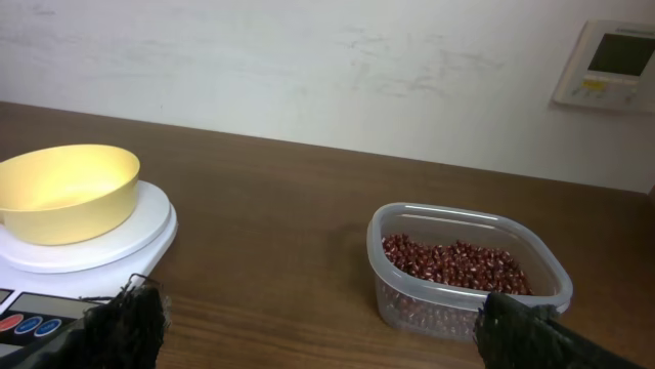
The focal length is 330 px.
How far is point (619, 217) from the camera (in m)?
0.519
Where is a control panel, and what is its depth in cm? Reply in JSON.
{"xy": [614, 67], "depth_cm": 49.9}
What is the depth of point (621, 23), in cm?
47.3
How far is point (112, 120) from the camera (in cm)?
62.1
